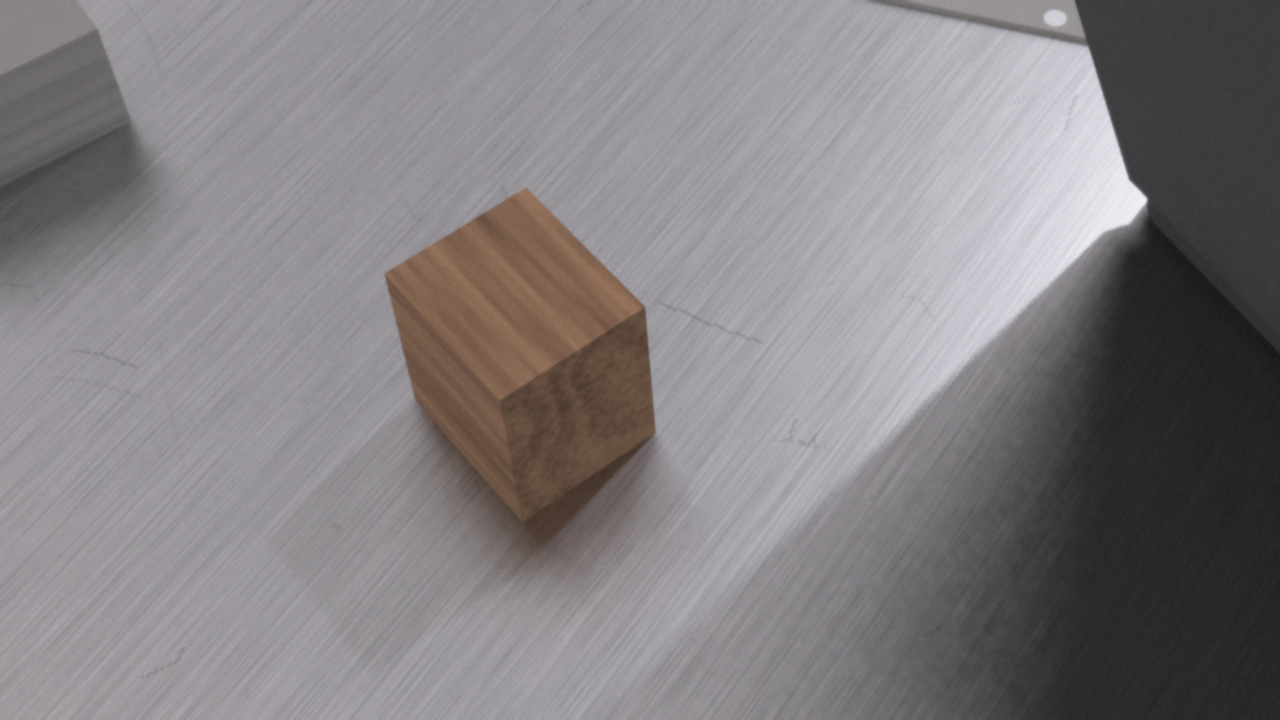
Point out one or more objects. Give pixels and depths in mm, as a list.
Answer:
- block [524,351]: 377 mm

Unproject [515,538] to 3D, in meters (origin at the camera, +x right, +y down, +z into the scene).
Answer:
(-0.024, 0.034, 0.402)

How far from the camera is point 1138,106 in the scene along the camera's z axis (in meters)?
0.388

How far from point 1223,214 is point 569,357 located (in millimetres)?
123

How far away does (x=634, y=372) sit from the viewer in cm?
39.5

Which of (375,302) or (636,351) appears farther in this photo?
(375,302)

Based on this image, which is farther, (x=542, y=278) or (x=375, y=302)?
(x=375, y=302)

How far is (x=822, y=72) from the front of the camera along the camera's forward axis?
47.0 cm

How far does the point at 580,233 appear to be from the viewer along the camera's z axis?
446 mm

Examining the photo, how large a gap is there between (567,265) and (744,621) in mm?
74

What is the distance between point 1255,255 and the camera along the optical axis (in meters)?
0.385

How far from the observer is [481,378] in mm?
374

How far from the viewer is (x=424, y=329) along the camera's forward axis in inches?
15.25

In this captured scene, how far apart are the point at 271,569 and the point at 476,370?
62 millimetres

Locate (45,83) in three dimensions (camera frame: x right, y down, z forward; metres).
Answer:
(-0.128, -0.059, 0.450)

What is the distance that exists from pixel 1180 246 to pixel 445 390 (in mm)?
154

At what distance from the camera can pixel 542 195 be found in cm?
45.3

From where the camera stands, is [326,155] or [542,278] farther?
[326,155]
